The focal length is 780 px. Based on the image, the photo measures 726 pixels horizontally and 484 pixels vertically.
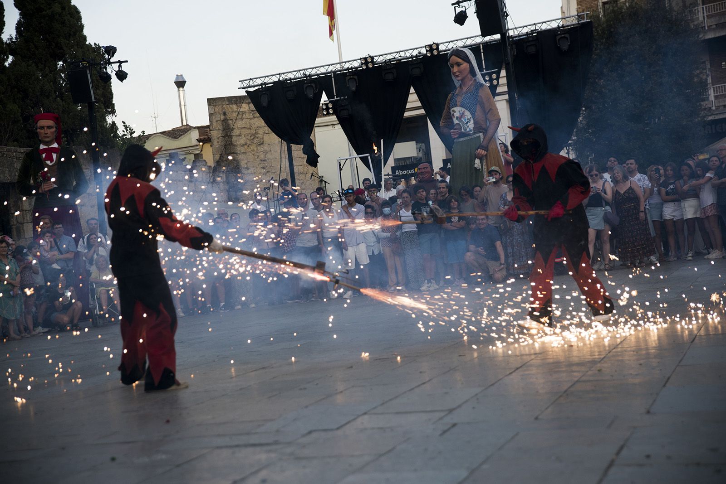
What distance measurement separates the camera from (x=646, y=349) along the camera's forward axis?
567cm

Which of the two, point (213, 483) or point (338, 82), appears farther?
point (338, 82)

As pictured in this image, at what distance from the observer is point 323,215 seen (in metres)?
13.7

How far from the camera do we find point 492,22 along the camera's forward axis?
14.0 metres

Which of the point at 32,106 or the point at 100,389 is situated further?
the point at 32,106

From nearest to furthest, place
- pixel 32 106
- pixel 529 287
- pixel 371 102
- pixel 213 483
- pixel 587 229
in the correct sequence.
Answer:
pixel 213 483 → pixel 587 229 → pixel 529 287 → pixel 371 102 → pixel 32 106

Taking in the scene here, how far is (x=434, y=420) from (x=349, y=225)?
31.4 feet

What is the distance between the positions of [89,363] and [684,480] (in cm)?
683

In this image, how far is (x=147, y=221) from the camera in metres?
6.17

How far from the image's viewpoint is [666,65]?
27969 millimetres

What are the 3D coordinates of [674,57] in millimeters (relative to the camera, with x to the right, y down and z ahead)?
(11135, -6584, 27938)

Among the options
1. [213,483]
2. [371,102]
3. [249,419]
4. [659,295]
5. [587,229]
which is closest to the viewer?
[213,483]

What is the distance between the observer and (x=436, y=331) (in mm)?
7973

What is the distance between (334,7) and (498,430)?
23.6 metres

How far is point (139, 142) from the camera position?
34.2 meters

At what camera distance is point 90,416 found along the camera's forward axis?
524 cm

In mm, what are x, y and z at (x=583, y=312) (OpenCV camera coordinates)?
(2381, 758, 8461)

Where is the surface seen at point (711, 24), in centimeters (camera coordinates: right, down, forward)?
(1450, -906, 3259)

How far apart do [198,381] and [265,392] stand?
1.11m

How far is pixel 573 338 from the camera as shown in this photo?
6680 mm

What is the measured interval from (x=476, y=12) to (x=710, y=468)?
1203 cm

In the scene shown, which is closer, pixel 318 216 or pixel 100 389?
pixel 100 389

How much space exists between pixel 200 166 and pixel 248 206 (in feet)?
12.2
